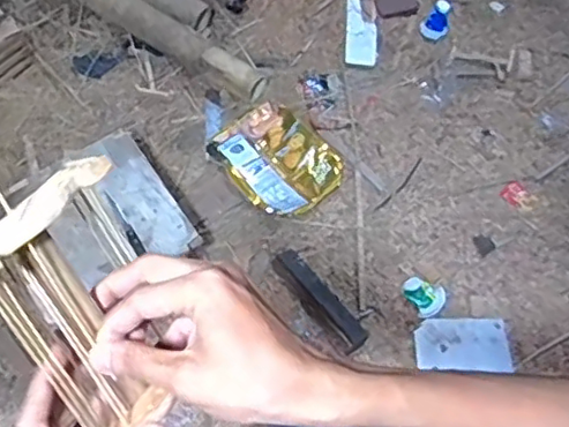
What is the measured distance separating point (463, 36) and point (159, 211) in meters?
0.901

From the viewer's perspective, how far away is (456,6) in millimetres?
1715

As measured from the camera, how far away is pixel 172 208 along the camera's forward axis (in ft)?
4.069

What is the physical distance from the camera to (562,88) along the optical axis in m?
1.639

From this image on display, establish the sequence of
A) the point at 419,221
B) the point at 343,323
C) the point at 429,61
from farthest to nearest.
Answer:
the point at 429,61
the point at 419,221
the point at 343,323

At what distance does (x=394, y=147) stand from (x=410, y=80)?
179mm

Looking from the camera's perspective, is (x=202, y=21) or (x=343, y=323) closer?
(x=343, y=323)

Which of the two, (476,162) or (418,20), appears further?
(418,20)

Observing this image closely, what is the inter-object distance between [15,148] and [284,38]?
67.7 cm

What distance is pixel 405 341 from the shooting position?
131.8 centimetres

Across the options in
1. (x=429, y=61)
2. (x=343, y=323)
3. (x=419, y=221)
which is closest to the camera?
(x=343, y=323)

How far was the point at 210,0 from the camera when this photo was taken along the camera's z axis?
5.312 feet

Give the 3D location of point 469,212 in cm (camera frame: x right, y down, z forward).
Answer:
(38.8, -0.1, 147.0)

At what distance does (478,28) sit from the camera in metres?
1.698

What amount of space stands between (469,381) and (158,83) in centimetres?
131.8

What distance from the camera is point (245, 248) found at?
140.1 centimetres

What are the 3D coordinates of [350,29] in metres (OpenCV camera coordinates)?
(0.158, -0.443, 1.669)

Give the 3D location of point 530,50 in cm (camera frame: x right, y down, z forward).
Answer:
(58.9, -39.2, 168.3)

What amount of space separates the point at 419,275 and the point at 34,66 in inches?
38.45

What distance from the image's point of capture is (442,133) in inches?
61.88

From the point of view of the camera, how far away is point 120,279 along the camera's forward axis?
1.265ft

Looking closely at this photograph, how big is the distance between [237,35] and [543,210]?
79.5 centimetres
